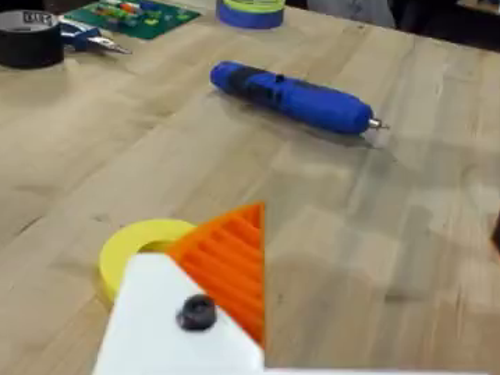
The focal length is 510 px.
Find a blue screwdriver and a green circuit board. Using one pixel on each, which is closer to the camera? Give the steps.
Blue screwdriver: at (293, 98), depth ≈ 58.0 cm
Green circuit board: at (119, 13), depth ≈ 82.7 cm
Depths: 58.0 < 82.7
Closer to the camera: blue screwdriver
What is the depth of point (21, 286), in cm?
35.8
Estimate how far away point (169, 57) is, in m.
0.721
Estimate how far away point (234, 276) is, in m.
0.155
